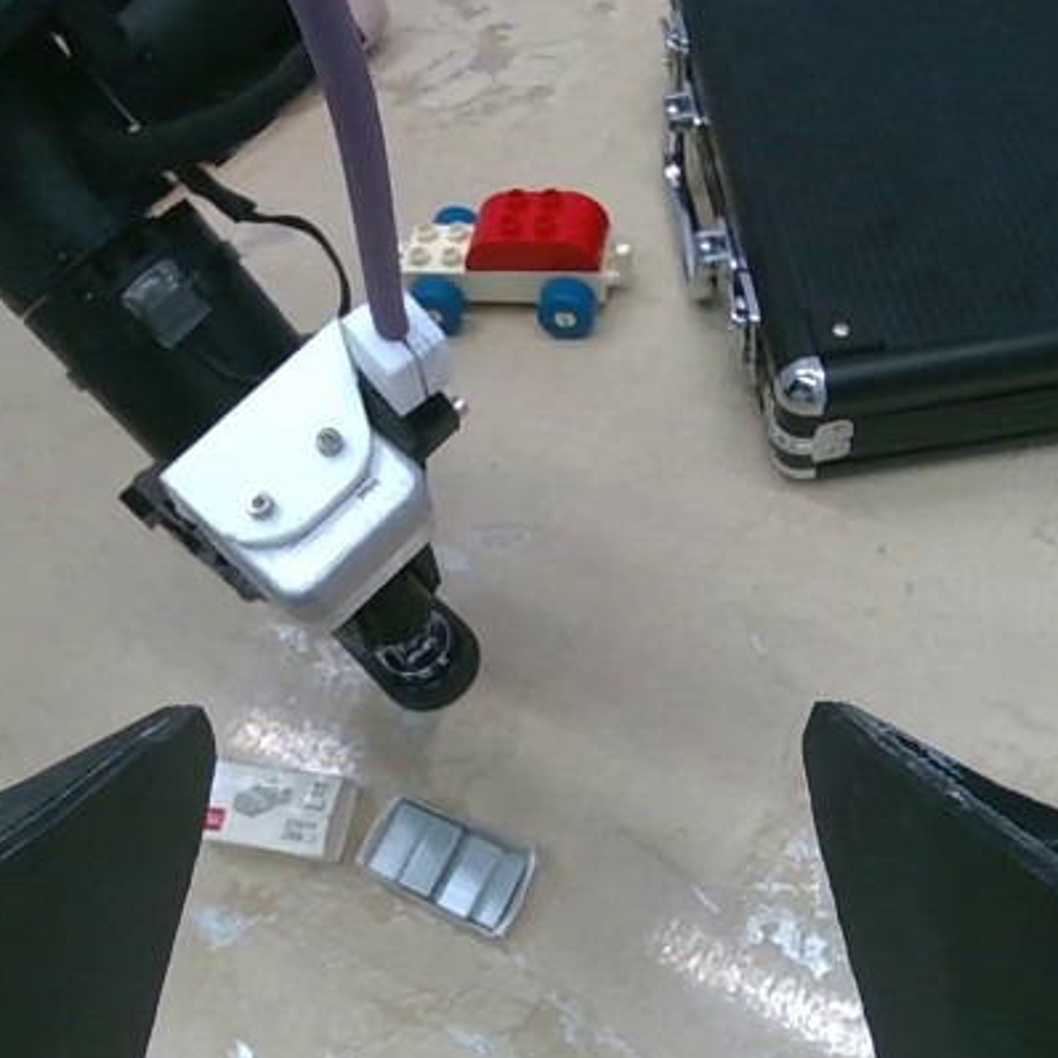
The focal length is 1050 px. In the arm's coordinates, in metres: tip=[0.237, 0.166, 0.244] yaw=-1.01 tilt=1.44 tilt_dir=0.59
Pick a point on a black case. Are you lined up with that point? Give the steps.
Black case: at (984, 200)
Going straight down, the gripper lands at: (642, 1022)
Error right in the picture ≈ 0.157 m
Error up in the picture ≈ 0.283 m
Picture right, in the arm's axes = (cos(yaw), sin(yaw)) = (cos(-1.01), sin(-1.01)) = (0.532, -0.847)
Picture up, in the arm's axes = (-sin(yaw), cos(yaw)) = (0.847, 0.532)
Move = error right × picture right + error up × picture up = 0.157 × (0.532, -0.847) + 0.283 × (0.847, 0.532) = (0.323, 0.018) m
New position = tip + move = (0.237, 0.166) + (0.323, 0.018) = (0.560, 0.184) m
Length of the move = √(0.323² + 0.018²) = 0.324 m
Lined up (within 0.02 m)? 0.324 ≥ 0.02, so no
